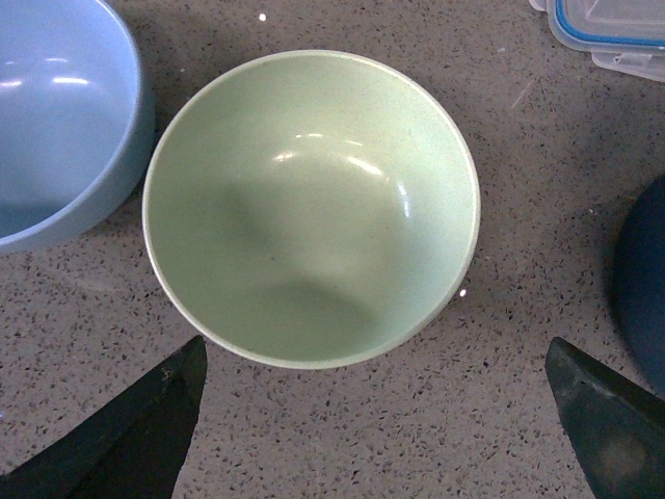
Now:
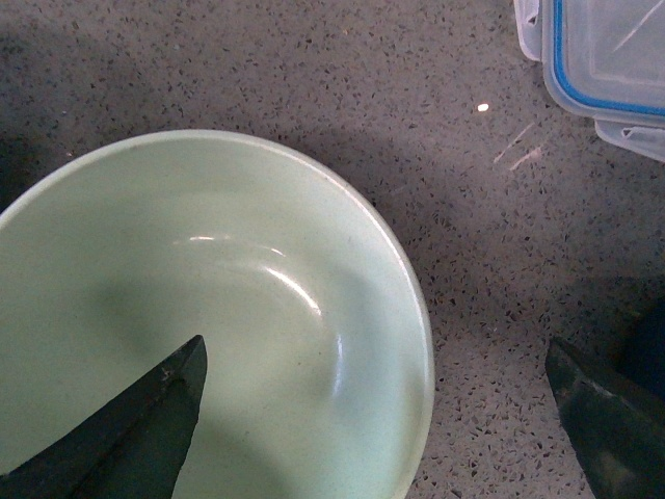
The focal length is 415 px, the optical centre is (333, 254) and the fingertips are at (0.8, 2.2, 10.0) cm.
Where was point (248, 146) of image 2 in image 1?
[336, 58]
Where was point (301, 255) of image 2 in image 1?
[376, 145]
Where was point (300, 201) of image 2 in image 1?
[376, 100]
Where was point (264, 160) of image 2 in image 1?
[347, 69]
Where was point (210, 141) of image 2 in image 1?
[308, 58]
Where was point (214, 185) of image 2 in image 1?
[310, 93]
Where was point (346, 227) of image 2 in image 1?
[412, 118]
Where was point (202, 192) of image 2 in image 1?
[300, 100]
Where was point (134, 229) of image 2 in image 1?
[251, 134]
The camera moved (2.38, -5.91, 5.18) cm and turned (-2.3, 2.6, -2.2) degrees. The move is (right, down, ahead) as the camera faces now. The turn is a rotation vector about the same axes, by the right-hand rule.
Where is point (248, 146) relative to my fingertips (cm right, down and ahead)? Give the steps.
Match in image 1: (336, 58)
Lens distortion: small
Without the rotation = (336, 58) rotated by (2.3, -2.6, 2.2) degrees = (325, 37)
Parallax in y = 37 - 146 = -109 px
Pixels from centre = 37 - 254 = -217 px
Depth = (focal length · move down - pixels from centre · move ahead) / parallax = (415 · (-5.91) - (-217) · 5.18) / (-109) = (-2452.65 - (-1124.06)) / (-109) = -1328.59 / (-109) = 12.2 cm
Right of the camera = (x - centre x) · depth / focal length = (248 - 333) · 12.2 / 415 = -2.5 cm
Down from the camera = (y - centre y) · depth / focal length = (146 - 254) · 12.2 / 415 = -3.2 cm
Offset = (right, down, depth) - fingertips = (-2.5, -3.2, 12.2) - (0.8, 2.2, 10.0) = (-3.3, -5.4, 2.2) cm
Between the fingers? no
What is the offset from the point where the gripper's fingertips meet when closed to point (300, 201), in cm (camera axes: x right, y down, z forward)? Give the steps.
Match in image 1: (376, 100)
Lens distortion: small
Without the rotation = (376, 100) rotated by (2.3, -2.6, 2.2) degrees = (364, 83)
Parallax in y = 83 - 201 = -118 px
Pixels from centre = 83 - 254 = -171 px
Depth = (focal length · move down - pixels from centre · move ahead) / parallax = (415 · (-5.91) - (-171) · 5.18) / (-118) = (-2452.65 - (-885.78)) / (-118) = -1566.87 / (-118) = 13.3 cm
Right of the camera = (x - centre x) · depth / focal length = (300 - 333) · 13.3 / 415 = -1.1 cm
Down from the camera = (y - centre y) · depth / focal length = (201 - 254) · 13.3 / 415 = -1.7 cm
Offset = (right, down, depth) - fingertips = (-1.1, -1.7, 13.3) - (0.8, 2.2, 10.0) = (-1.9, -3.9, 3.3) cm
Between the fingers? no
